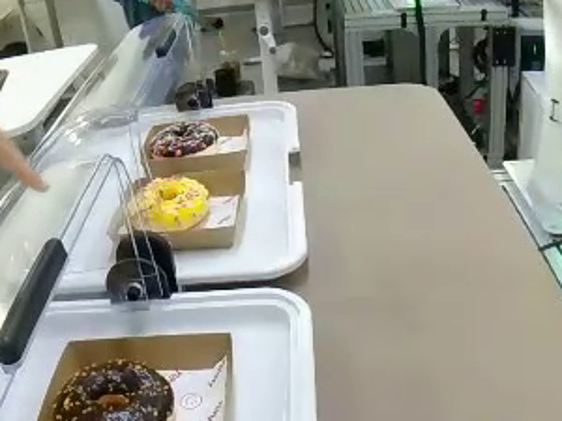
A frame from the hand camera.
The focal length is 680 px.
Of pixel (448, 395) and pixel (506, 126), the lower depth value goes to pixel (448, 395).
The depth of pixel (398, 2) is 247.5 centimeters.
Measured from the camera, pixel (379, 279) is 65.1 centimeters away.
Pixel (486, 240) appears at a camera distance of 70.1 centimeters.
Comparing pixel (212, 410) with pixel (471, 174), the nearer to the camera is pixel (212, 410).
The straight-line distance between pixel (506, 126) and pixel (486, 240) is 213.8 centimeters.
